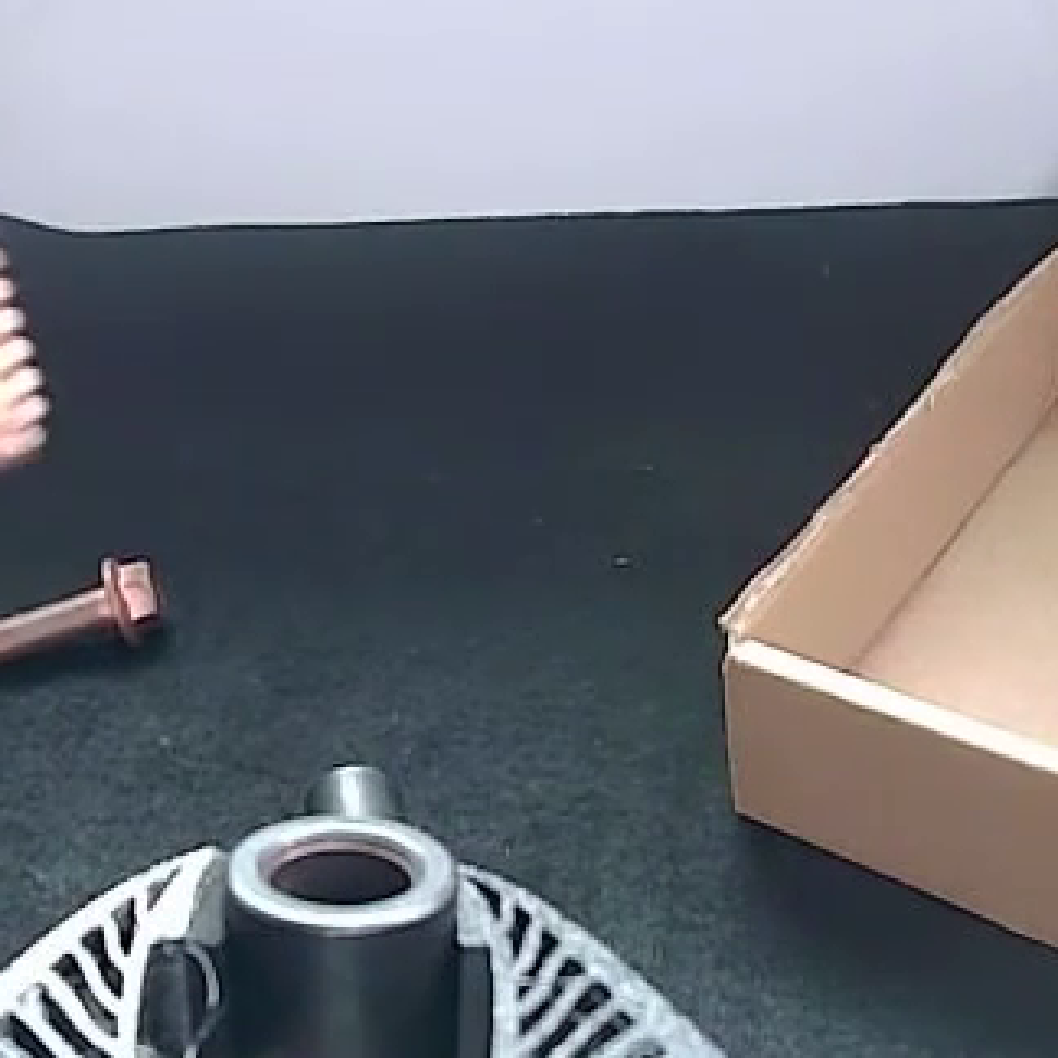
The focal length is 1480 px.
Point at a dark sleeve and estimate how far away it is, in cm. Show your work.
Position in the image: (344, 1040)
Edges: (220, 1027), (455, 1041)
Apparent size = √((455 − 220)² + (1041 − 1027)²) = 235 px
Actual size ≈ 2.0 cm
Distance = focal length × actual size ÷ apparent size = 1480 × 2.0 ÷ 235 = 12.6 cm
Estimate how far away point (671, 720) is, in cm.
29.6
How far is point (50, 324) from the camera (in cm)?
47.2
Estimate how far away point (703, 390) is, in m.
0.379
